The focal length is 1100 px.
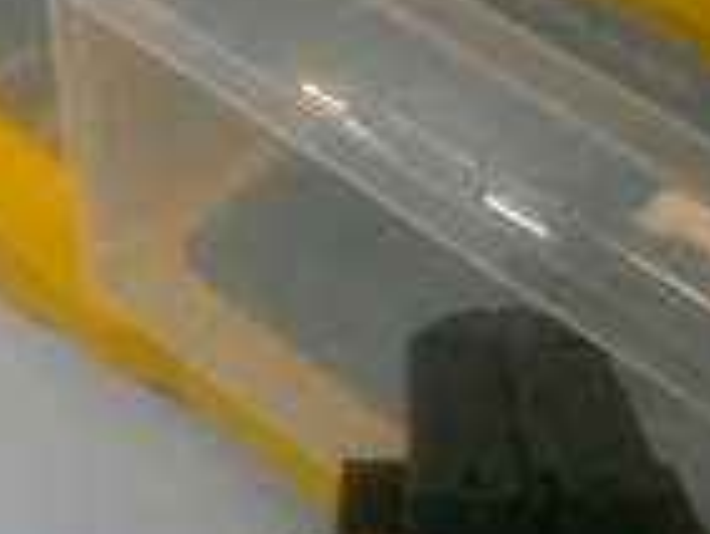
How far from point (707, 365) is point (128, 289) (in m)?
0.108

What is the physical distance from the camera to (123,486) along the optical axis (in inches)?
6.75

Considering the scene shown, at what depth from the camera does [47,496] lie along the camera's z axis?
6.64 inches

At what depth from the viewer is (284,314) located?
0.526ft

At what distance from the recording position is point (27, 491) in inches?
6.64

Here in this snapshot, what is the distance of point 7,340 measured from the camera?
0.608ft

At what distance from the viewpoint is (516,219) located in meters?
0.079

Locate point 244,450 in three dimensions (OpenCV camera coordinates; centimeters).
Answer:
(-1.8, 3.0, 17.8)

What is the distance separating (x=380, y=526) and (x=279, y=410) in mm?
82

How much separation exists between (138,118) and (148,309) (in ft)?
0.120

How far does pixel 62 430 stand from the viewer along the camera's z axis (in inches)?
6.93

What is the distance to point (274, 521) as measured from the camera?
171 millimetres

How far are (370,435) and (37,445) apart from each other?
0.185 feet

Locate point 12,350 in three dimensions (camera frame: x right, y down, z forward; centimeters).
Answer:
(-5.7, 1.4, 18.4)

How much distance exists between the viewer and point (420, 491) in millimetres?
76

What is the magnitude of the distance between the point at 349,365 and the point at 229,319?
2.0 centimetres

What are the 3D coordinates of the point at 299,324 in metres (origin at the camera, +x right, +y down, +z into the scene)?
(-0.008, 0.009, 0.160)
